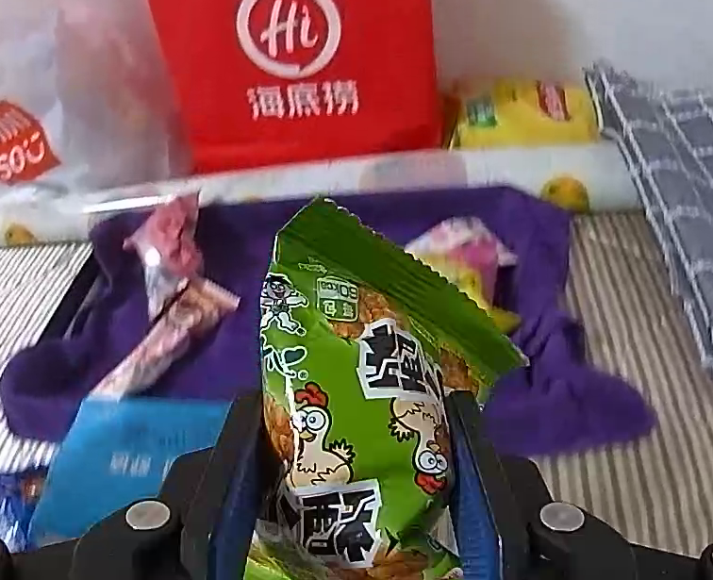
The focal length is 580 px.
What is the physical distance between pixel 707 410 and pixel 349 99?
35.1cm

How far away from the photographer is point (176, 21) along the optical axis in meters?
0.423

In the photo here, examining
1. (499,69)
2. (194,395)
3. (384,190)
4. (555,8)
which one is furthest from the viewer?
(499,69)

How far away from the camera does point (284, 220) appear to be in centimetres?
45.1

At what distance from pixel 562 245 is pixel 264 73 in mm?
271

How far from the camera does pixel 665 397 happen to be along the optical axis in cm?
30.4

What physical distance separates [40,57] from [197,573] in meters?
0.483

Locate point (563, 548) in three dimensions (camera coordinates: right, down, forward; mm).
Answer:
(28, 35, 70)

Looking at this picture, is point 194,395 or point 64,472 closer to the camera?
point 64,472

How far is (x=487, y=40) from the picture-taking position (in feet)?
1.693

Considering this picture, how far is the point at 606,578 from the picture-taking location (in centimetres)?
6.3

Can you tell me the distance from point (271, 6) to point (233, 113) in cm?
10.6

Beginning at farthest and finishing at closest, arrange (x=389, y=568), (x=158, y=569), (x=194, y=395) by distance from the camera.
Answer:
(x=194, y=395) → (x=389, y=568) → (x=158, y=569)

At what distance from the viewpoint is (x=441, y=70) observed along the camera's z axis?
21.36 inches

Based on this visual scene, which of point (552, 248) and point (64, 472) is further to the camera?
point (552, 248)

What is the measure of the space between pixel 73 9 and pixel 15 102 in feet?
0.319

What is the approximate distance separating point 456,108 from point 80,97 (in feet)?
1.106

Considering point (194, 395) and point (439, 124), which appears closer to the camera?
point (194, 395)

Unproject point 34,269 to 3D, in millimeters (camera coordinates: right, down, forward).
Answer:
(-304, -16, 490)

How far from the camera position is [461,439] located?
103mm

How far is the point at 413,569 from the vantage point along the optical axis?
0.320ft

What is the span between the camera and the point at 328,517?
0.312 ft

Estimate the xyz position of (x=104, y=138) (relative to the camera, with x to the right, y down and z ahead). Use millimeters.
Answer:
(-229, -135, 479)
